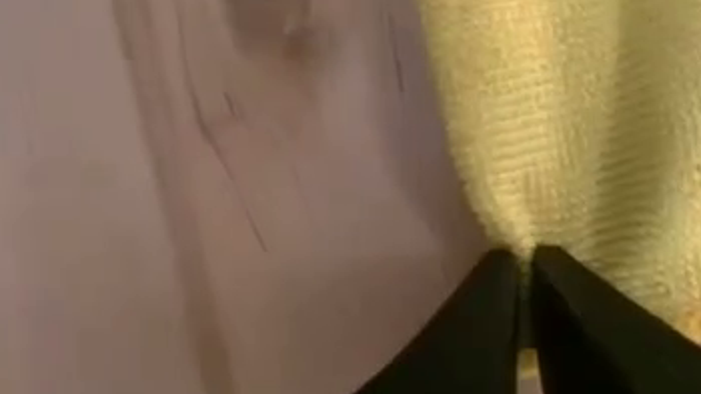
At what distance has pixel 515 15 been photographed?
100 millimetres

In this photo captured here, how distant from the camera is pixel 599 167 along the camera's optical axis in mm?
99

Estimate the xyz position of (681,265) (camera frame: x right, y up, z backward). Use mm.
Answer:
(52, -11, -95)

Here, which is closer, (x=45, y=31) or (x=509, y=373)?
(x=509, y=373)

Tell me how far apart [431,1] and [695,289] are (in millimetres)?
62

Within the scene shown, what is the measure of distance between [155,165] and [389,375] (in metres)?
0.066

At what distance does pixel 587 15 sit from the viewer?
9.9 cm

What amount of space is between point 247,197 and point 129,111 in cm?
2.5

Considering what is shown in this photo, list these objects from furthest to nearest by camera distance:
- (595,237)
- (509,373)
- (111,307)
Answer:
(111,307) → (595,237) → (509,373)

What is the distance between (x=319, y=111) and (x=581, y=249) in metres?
0.048

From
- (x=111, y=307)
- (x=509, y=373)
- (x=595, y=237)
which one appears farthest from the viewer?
(x=111, y=307)

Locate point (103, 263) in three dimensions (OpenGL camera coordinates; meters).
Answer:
(-0.041, -0.011, -0.119)

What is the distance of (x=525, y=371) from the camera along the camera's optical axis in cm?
10.1

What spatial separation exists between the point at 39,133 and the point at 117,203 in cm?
1.9

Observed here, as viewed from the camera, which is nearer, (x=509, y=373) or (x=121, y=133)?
(x=509, y=373)

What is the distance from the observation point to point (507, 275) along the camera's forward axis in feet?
0.301

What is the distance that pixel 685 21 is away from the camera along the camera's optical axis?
94 millimetres

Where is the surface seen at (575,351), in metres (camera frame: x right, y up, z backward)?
(0.026, -0.018, -0.074)

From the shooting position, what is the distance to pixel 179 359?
0.383ft

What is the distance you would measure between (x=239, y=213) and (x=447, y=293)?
0.121 feet

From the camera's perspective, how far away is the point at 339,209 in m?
0.108

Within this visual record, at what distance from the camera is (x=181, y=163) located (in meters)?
0.115

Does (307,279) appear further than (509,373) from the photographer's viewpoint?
Yes
